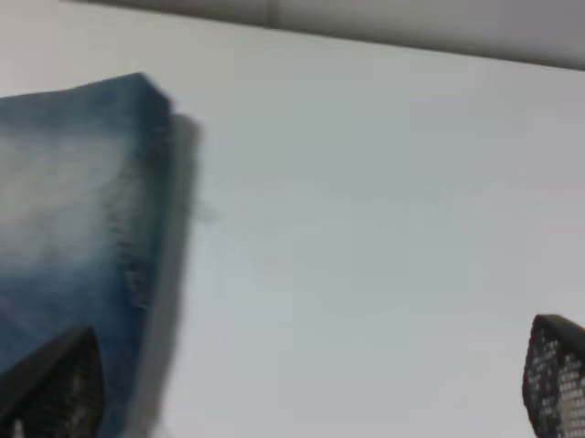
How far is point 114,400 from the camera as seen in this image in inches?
12.68

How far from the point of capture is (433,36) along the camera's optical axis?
1.480 ft

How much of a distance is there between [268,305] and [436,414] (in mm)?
127

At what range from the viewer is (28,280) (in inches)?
12.83

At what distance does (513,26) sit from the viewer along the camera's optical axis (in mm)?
431

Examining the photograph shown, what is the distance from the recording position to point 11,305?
0.321 meters

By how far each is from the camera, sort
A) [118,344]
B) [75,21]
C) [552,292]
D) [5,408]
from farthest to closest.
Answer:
[75,21]
[552,292]
[118,344]
[5,408]

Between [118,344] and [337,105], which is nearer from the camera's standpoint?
[118,344]

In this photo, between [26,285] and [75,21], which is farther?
[75,21]

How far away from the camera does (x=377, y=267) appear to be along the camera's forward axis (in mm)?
387

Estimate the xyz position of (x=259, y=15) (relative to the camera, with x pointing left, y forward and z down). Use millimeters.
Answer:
(29, 454, -166)

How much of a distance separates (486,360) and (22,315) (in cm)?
28.7

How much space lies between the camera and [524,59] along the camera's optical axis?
0.463 metres

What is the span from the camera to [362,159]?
41.7 cm

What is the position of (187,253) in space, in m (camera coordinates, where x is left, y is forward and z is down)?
(0.074, 0.384, 0.023)

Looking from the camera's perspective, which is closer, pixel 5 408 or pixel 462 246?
pixel 5 408

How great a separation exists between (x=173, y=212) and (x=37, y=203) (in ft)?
0.287

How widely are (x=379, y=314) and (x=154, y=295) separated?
150 mm

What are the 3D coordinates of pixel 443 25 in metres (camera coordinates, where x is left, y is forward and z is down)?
(-0.117, 0.439, -0.153)

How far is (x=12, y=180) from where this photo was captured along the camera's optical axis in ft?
1.144

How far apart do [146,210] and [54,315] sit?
0.268 ft

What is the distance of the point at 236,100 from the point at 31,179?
15.8 cm

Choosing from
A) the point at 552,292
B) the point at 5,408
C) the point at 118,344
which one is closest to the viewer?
the point at 5,408
